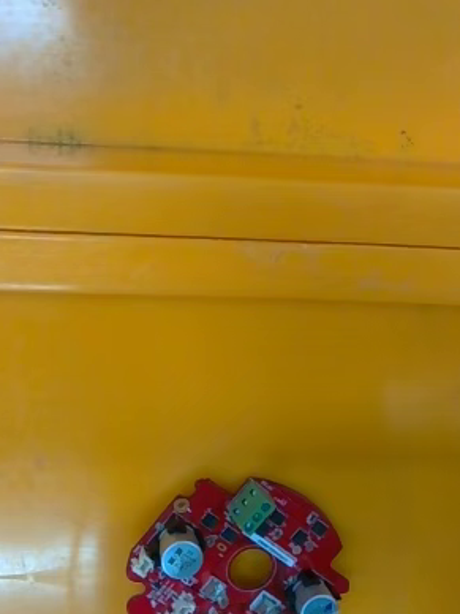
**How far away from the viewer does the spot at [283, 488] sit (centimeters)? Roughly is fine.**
25 cm

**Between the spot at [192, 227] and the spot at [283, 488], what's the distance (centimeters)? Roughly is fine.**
14 cm

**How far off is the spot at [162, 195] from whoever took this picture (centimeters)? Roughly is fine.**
15 cm

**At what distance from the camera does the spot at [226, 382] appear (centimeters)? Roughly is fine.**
24 cm

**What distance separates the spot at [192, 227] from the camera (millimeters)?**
156 mm

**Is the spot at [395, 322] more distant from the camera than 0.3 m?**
No

